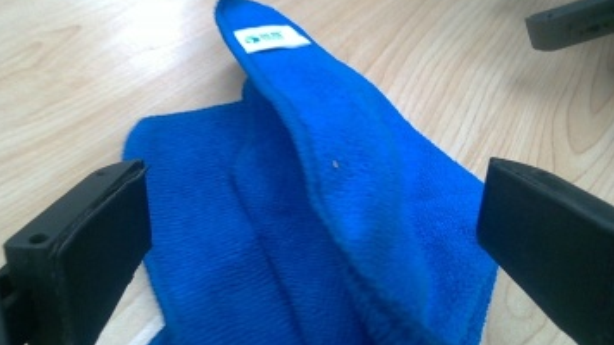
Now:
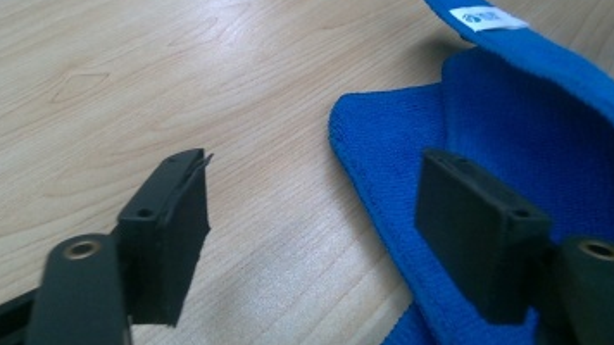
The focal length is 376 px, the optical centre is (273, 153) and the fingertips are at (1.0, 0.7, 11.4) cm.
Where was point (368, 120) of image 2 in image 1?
[162, 142]
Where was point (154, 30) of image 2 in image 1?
out of view
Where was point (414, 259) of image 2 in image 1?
[174, 279]
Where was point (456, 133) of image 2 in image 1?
[247, 149]
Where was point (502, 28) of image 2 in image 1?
[280, 47]
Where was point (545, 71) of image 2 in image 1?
[278, 95]
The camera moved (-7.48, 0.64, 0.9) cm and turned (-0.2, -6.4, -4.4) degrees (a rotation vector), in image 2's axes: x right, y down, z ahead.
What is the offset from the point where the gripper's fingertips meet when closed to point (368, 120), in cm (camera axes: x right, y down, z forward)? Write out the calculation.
Same point in image 1: (162, 142)
Lens distortion: small
Without the rotation = (162, 142) rotated by (0.2, 6.4, 4.4) degrees = (208, 134)
Shift in x = 208 − 368 = -160 px
Pixels from centre = 208 − 273 = -65 px
Depth = (focal length × move right − pixels from centre × move ahead) / shift = (376 × (-7.48) − (-65) × 0.9) / (-160) = (-2812.48 − (-58.5)) / (-160) = -2753.98 / (-160) = 17.2 cm
Right of the camera = (x − centre x) × depth / focal length = (368 − 273) × 17.2 / 376 = 4.3 cm
Down from the camera = (y − centre y) × depth / focal length = (120 − 153) × 17.2 / 376 = -1.5 cm
Offset = (right, down, depth) − fingertips = (4.3, -1.5, 17.2) − (1.0, 0.7, 11.4) = (3.3, -2.2, 5.8) cm
Between the fingers? no
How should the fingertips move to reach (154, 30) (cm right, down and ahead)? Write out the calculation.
Same point in image 1: out of view, so can't triangulate
Estimated depth ≈ 22.4 cm
Right of the camera = (x − centre x) × depth / focal length = (154 − 273) × 22.4 / 376 = -7.1 cm
Down from the camera = (y − centre y) × depth / focal length = (30 − 153) × 22.4 / 376 = -7.3 cm
Offset = (right, down, depth) − fingertips = (-7.1, -7.3, 22.4) − (1.0, 0.7, 11.4) = (-8.1, -8.0, 11.0) cm
Between the fingers? no
